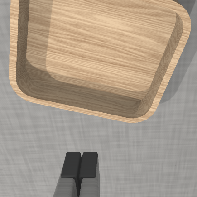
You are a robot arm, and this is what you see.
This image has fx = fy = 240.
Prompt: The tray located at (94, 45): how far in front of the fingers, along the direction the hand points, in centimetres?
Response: 15.4

